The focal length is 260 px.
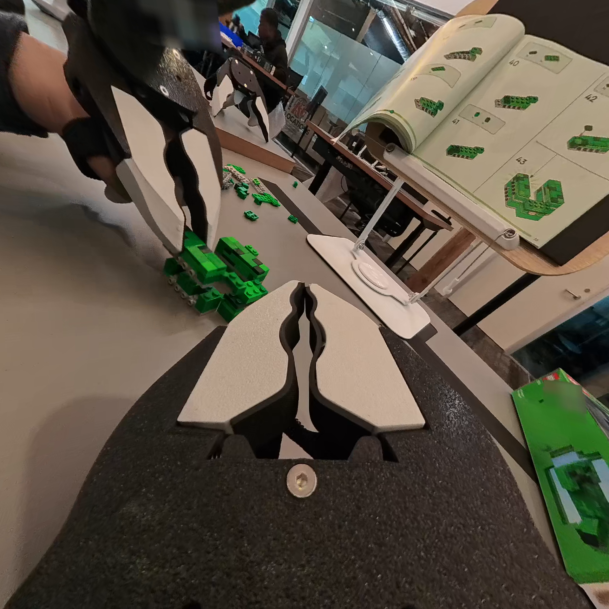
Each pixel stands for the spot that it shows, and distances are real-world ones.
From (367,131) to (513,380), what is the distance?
3137 millimetres

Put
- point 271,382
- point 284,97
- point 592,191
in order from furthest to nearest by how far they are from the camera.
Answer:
point 284,97, point 592,191, point 271,382

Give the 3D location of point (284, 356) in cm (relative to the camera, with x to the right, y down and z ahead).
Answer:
(-0.6, 1.7, 8.2)

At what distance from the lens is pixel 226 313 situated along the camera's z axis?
0.20 meters

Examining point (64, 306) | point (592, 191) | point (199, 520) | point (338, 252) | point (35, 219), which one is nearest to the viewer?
point (199, 520)

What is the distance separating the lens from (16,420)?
10.5 centimetres

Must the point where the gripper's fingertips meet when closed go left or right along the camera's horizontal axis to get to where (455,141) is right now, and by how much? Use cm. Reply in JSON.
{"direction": "right", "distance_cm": 19.2}

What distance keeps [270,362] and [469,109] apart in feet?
1.38

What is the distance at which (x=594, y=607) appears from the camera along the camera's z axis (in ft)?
0.63

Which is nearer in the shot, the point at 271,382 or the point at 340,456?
the point at 271,382

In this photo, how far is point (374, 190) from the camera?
173.1 centimetres

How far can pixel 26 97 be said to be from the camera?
15.4 cm

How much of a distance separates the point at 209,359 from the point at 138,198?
0.13 m

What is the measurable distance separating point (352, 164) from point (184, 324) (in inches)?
82.21

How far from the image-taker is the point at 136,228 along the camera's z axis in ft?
0.73

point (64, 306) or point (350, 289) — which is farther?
point (350, 289)

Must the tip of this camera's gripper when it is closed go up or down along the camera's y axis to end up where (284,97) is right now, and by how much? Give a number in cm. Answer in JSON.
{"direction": "up", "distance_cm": 244.6}

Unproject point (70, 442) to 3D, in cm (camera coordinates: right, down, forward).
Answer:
(-10.0, 5.9, 10.9)

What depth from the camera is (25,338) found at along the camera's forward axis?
12.6 centimetres

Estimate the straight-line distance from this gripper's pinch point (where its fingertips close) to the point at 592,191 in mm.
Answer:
341

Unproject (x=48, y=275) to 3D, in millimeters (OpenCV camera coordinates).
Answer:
(-154, -17, 153)

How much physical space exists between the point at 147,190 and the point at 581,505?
16.69 inches

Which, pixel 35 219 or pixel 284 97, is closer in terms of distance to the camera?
pixel 35 219

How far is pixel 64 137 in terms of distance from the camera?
6.07 inches

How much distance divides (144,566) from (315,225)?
48.7cm

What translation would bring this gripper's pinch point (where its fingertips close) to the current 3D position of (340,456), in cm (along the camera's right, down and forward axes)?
(2.4, 11.1, 2.7)

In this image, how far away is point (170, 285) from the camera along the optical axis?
0.648 ft
